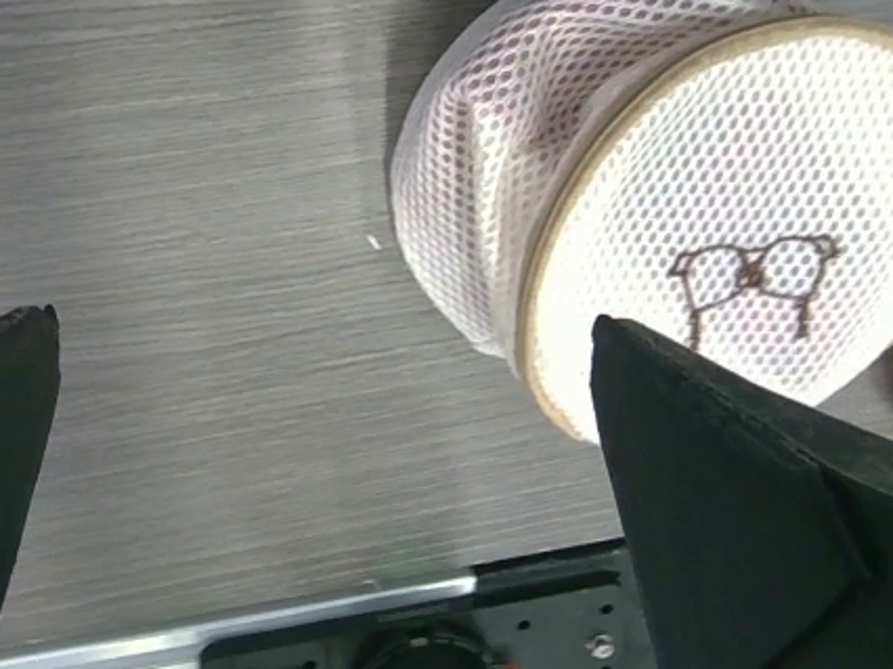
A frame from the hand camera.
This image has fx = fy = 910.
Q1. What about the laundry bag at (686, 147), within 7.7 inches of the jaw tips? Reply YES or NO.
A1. YES

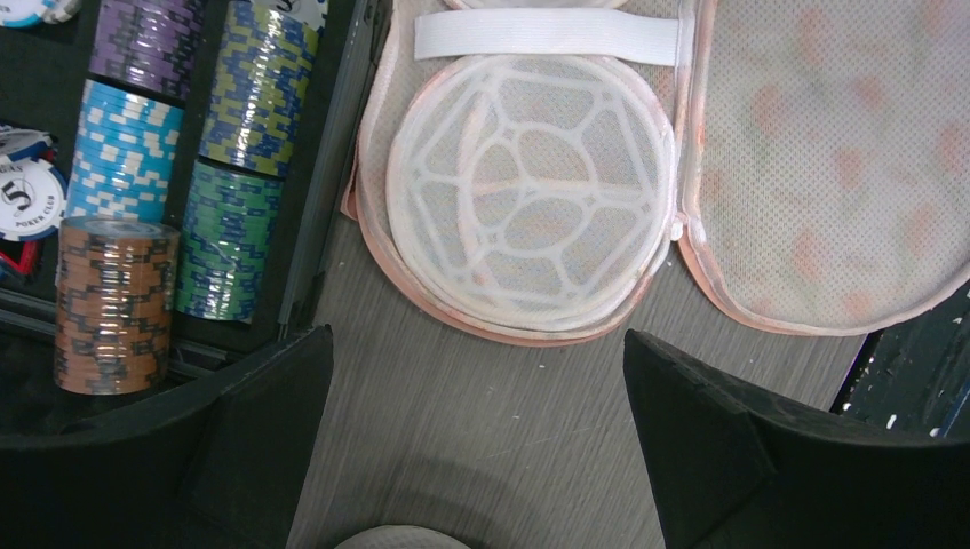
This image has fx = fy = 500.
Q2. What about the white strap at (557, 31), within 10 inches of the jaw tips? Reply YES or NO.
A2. YES

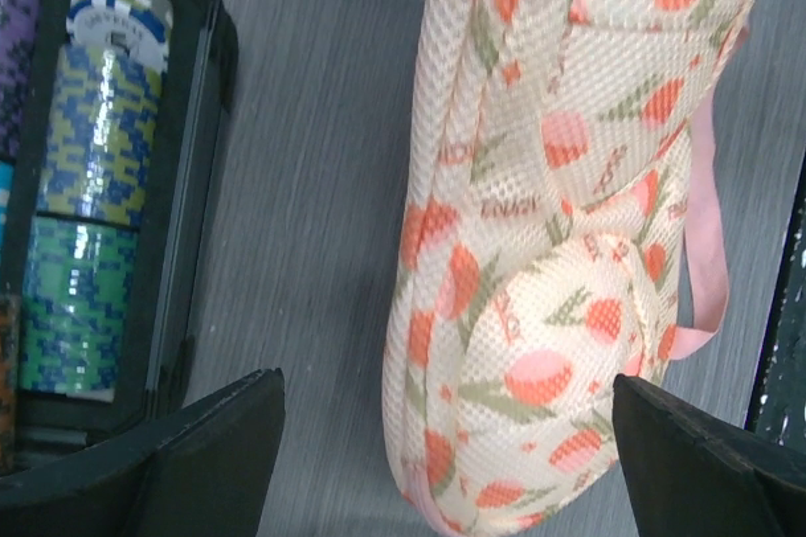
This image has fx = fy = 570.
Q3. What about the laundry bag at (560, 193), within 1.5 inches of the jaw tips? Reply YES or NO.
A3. NO

